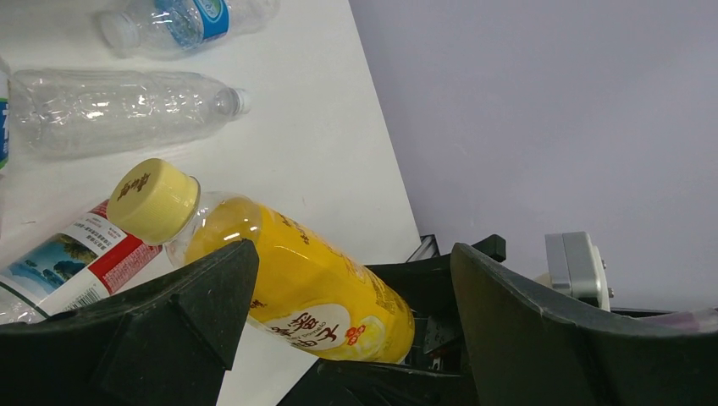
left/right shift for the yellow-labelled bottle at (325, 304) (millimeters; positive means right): -15
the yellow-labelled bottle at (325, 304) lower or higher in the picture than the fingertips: lower
